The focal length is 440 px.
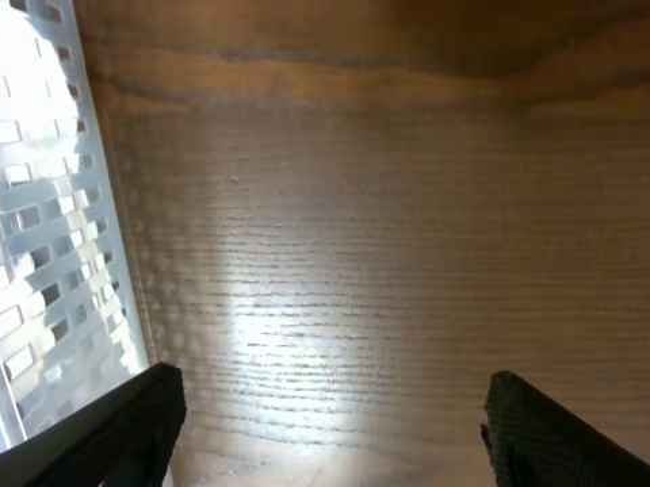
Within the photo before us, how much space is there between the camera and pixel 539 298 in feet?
0.641

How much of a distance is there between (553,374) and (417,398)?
65 millimetres

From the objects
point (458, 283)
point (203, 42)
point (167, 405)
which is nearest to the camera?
point (167, 405)

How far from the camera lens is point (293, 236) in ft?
0.648

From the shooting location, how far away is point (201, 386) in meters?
0.226

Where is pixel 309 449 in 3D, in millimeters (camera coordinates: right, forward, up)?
(-8, 231, -109)

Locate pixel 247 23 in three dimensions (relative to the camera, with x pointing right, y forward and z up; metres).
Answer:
(-0.031, 0.173, 0.087)

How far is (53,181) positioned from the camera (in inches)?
6.64

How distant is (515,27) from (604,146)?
0.060m

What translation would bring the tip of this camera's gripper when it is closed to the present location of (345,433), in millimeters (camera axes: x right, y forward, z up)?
(10, 131, -63)

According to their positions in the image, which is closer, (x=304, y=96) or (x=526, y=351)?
(x=304, y=96)

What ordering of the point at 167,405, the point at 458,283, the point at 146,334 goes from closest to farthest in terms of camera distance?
the point at 167,405 → the point at 458,283 → the point at 146,334

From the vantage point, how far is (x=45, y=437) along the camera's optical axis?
6.3cm

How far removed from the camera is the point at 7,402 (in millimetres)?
133

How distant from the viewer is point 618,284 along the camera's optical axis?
0.190 metres

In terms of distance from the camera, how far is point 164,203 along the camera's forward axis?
19.9cm

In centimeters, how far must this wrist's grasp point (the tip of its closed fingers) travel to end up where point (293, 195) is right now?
11.3

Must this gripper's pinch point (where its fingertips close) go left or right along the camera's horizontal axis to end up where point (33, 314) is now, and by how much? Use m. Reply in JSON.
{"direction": "left", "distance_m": 0.100}

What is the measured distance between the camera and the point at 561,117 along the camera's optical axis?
172 millimetres

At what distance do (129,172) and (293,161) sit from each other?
75 mm

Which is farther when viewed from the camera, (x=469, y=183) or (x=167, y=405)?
(x=469, y=183)

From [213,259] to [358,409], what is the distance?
10.4 centimetres

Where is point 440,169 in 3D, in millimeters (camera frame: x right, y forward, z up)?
(48, 183, 31)

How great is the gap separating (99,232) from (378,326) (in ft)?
0.434

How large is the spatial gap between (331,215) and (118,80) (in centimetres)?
10.6

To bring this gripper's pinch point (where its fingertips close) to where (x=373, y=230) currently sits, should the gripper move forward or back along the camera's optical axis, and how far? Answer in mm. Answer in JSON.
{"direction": "forward", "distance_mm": 98}

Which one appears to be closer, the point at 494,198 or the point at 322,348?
the point at 494,198
